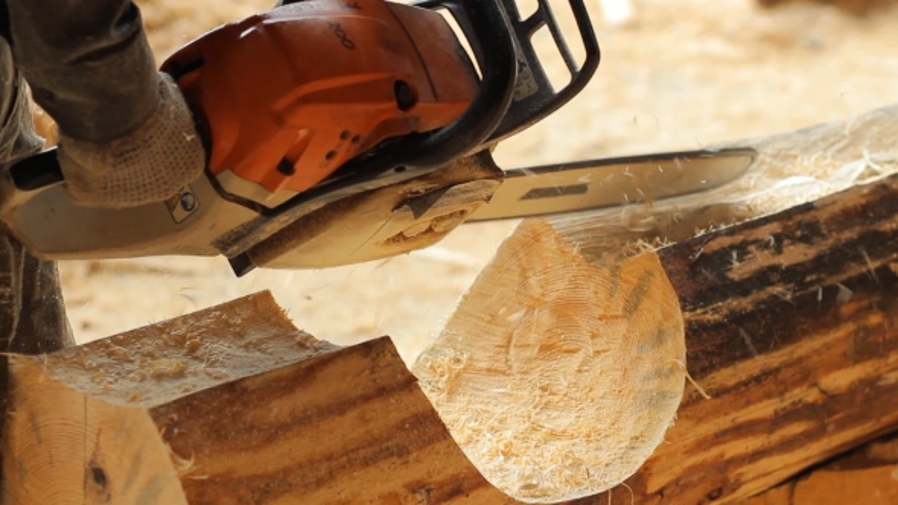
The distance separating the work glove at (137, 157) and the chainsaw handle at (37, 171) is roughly 0.1m.
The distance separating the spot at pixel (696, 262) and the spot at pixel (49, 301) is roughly 0.7m.
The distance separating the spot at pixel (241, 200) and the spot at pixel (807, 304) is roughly 0.6m.
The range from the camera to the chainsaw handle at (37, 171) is 1.1m.
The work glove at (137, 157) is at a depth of 1.1m.
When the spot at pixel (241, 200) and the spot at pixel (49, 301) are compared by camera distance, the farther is the spot at pixel (49, 301).
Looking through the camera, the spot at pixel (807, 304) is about 1.4m away.
